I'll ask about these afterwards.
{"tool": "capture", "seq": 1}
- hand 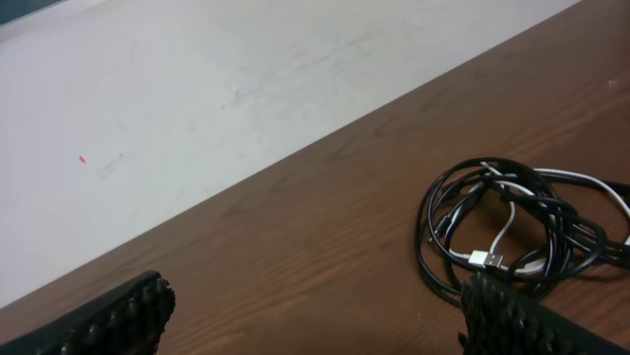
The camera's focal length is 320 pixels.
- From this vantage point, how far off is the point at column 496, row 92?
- 52.5 centimetres.
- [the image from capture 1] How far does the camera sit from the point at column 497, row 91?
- 52.7 centimetres.
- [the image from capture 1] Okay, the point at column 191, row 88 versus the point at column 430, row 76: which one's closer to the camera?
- The point at column 191, row 88.
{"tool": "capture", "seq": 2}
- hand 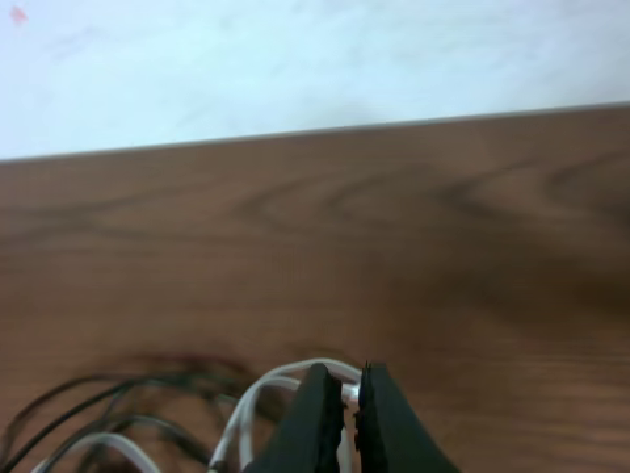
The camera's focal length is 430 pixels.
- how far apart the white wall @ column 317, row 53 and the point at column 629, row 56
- 29.2 centimetres.
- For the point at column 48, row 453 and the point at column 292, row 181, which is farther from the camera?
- The point at column 292, row 181.
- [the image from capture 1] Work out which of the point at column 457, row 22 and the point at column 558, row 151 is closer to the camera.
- The point at column 558, row 151.
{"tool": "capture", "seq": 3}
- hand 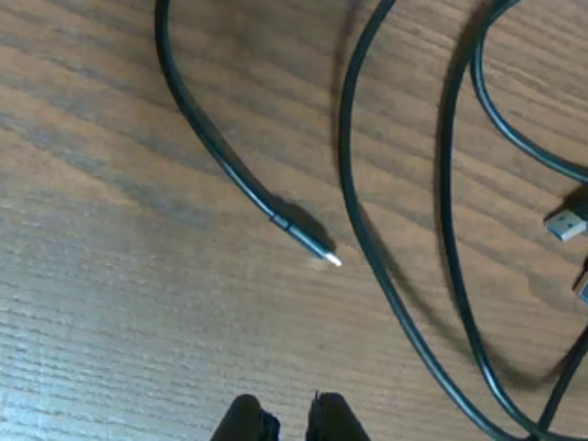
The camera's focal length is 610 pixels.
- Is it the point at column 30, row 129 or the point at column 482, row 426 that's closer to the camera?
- The point at column 30, row 129.
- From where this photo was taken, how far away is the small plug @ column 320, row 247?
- 23.4 centimetres.
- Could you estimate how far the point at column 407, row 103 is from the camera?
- 24.6 centimetres.
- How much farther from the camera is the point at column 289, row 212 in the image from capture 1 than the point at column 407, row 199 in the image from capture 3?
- 21.4 centimetres.
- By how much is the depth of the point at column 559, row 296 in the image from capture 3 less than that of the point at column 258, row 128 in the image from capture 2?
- 21.0 centimetres.
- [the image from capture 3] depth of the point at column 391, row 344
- 24.7 centimetres.
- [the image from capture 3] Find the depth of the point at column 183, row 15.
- 22.0 centimetres.
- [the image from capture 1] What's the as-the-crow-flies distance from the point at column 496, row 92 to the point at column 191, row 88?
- 50.8 centimetres.
